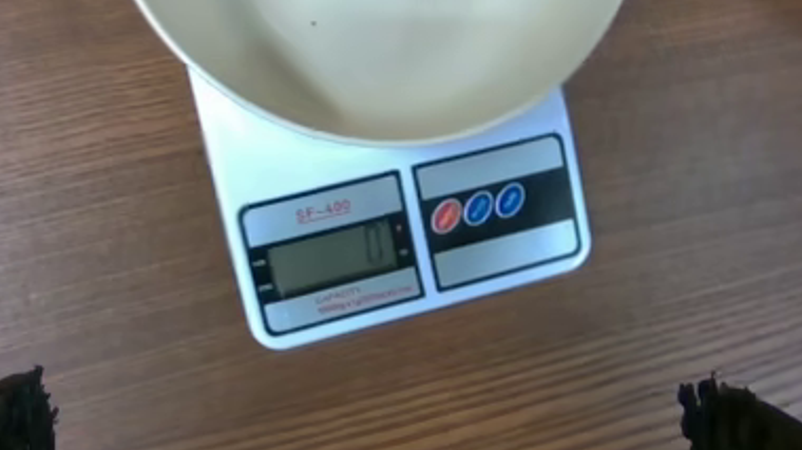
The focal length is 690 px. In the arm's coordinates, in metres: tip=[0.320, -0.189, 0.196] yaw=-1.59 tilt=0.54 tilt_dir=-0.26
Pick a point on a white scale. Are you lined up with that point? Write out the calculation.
White scale: at (380, 233)
Where the gripper would land: (316, 287)
Offset right in the image ≈ 0.026 m
Offset up in the image ≈ 0.023 m
Image right, in the arm's axes = (cos(yaw), sin(yaw)) = (cos(-1.59), sin(-1.59)) = (-0.019, -1.000)
Image up, in the arm's axes = (-sin(yaw), cos(yaw)) = (1.000, -0.019)
Move = offset right · image right + offset up · image up = 0.026 · (-0.019, -1.000) + 0.023 · (1.000, -0.019) = (0.023, -0.026) m
Goal = tip + move = (0.320, -0.189) + (0.023, -0.026) = (0.343, -0.215) m
Distance to move = √(0.023² + (-0.026)²) = 0.035 m
Lined up (within 0.02 m)? 0.035 ≥ 0.02, so no
